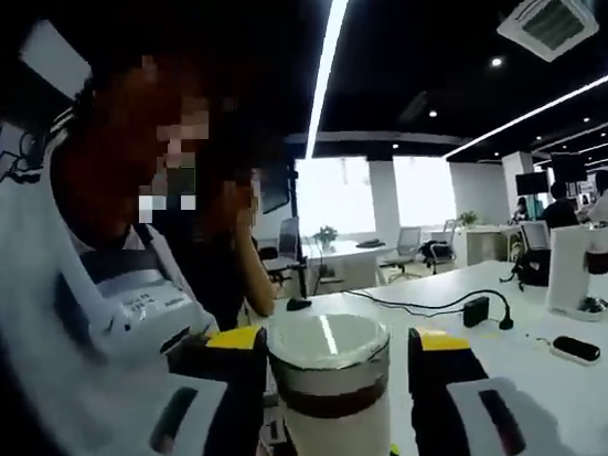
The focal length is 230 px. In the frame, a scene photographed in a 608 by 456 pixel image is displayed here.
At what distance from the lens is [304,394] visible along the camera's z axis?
7.5 centimetres

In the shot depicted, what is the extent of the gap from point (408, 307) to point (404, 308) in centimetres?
1.6

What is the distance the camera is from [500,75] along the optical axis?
6.024 ft

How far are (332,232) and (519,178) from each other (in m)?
3.351

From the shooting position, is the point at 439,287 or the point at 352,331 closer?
the point at 352,331

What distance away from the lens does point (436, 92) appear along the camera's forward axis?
271.7cm

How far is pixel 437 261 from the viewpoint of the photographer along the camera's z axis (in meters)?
2.627

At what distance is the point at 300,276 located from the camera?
1369 mm

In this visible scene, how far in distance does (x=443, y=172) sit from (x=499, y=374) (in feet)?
19.698

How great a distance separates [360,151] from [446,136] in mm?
2063

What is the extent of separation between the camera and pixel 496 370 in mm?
229

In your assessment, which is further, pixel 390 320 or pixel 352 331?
pixel 390 320

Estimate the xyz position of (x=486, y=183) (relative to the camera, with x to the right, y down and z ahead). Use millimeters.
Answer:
(4679, -1169, 4614)

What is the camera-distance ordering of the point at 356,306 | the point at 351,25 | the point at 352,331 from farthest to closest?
the point at 351,25 → the point at 356,306 → the point at 352,331

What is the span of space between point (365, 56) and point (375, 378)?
3.093 m

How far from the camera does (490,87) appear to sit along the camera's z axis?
2192 millimetres

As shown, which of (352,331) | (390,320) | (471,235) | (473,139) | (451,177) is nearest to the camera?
(352,331)

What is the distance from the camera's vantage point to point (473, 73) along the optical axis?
79.63 inches

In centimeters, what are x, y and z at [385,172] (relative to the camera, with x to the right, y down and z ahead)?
(189.0, -130.4, 510.8)

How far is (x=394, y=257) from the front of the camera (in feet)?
11.548

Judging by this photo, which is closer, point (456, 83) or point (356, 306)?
point (356, 306)

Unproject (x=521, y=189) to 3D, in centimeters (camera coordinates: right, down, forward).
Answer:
(353.9, -64.9, 254.1)

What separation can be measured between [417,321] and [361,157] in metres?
5.125
